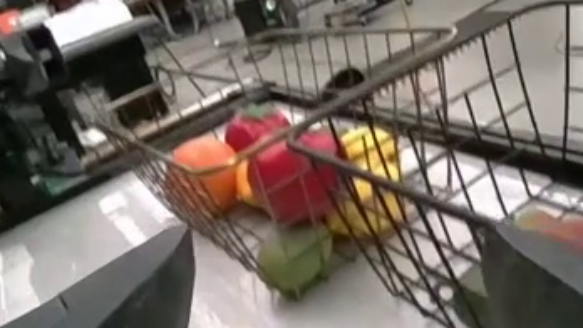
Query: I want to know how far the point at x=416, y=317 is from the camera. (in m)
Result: roughly 0.326 meters
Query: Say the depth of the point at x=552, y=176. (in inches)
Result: roughly 16.1 inches
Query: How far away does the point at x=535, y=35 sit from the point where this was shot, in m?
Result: roughly 3.258 meters
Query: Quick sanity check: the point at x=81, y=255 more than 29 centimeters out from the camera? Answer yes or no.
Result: yes
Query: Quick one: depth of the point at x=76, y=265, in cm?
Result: roughly 53.8 centimeters
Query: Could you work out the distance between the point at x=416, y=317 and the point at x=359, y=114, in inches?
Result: roughly 12.8 inches
